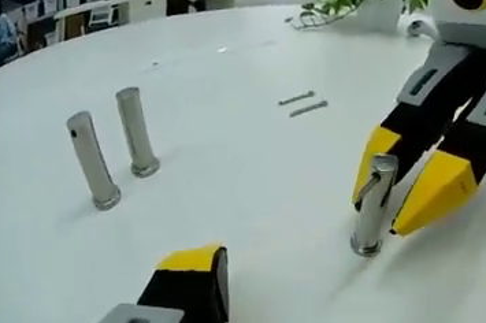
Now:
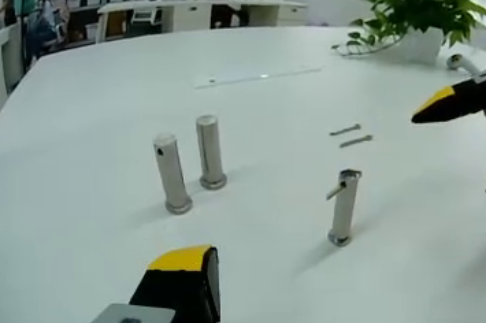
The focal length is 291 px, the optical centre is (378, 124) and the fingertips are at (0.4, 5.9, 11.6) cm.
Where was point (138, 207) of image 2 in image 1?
[69, 206]
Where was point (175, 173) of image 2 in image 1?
[93, 158]
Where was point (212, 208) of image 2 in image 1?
[142, 199]
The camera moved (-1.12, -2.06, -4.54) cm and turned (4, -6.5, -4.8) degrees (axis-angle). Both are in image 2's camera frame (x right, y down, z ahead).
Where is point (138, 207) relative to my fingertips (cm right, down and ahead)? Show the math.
Match in image 1: (69, 206)
Lens distortion: too large to triangulate
Estimated depth: about 17.6 cm
Right of the camera: about -20.3 cm
Down from the camera: about 7.0 cm
From the fingertips = (right, down, depth) - fingertips = (-20.3, 7.0, 17.6) - (0.4, 5.9, 11.6) = (-20.7, 1.1, 6.0) cm
Between the fingers? no
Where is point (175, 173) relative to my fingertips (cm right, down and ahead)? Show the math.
Match in image 1: (93, 158)
Lens distortion: too large to triangulate
Estimated depth: about 17.8 cm
Right of the camera: about -15.3 cm
Down from the camera: about 3.7 cm
From the fingertips = (right, down, depth) - fingertips = (-15.3, 3.7, 17.8) - (0.4, 5.9, 11.6) = (-15.7, -2.2, 6.2) cm
Between the fingers? no
